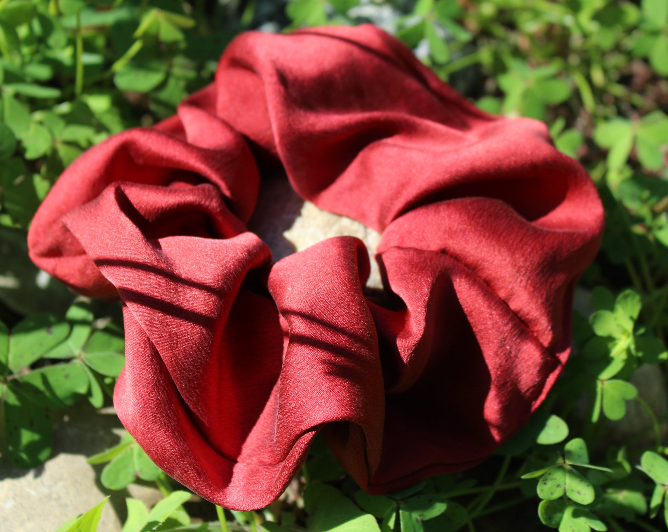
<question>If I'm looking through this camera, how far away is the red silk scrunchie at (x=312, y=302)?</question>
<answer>The depth is 16.7 cm.</answer>
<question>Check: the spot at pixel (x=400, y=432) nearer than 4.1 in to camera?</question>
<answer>Nope</answer>
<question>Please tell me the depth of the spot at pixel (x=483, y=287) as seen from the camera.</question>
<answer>I'd say 18.0 cm.</answer>
